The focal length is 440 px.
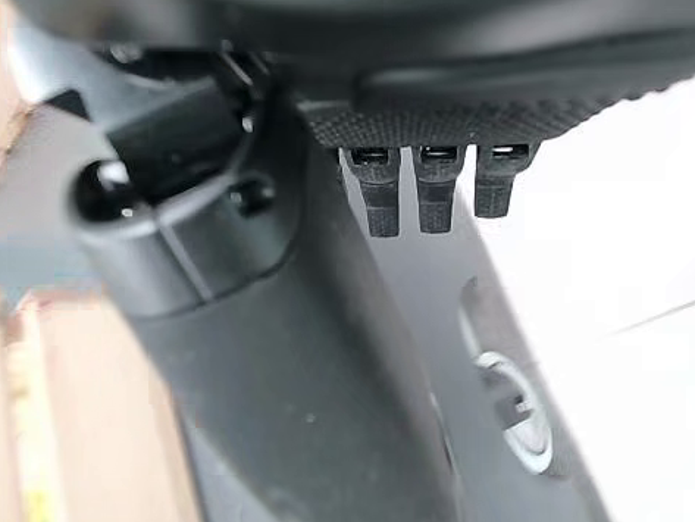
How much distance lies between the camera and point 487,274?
586mm

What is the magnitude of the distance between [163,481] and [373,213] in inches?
8.64

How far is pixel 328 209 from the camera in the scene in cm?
6.5

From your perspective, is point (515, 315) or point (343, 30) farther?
point (515, 315)

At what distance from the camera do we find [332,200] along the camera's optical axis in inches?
2.63

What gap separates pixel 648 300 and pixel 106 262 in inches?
22.02

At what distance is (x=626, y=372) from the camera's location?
1.566 feet

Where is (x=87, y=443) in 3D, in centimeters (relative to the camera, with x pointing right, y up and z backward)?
(-14.8, -10.4, -26.1)

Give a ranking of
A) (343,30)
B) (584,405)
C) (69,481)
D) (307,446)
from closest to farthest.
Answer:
(343,30), (307,446), (69,481), (584,405)

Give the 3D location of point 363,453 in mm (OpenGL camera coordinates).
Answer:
(3, -33, -74)

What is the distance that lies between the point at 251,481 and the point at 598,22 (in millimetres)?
81

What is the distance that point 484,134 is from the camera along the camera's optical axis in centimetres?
8.3

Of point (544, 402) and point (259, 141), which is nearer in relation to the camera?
point (259, 141)

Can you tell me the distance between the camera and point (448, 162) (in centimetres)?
13.7

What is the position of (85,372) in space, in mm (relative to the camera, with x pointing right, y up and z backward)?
(-159, -68, -281)

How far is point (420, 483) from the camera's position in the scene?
0.275ft

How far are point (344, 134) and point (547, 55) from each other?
0.135 feet

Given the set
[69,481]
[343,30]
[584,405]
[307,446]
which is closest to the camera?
[343,30]

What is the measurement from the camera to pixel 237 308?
0.192 ft

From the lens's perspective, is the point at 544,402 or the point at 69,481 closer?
the point at 69,481

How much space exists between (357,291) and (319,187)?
17 millimetres

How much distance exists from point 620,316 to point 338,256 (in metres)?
0.531

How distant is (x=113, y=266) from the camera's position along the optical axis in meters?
0.056
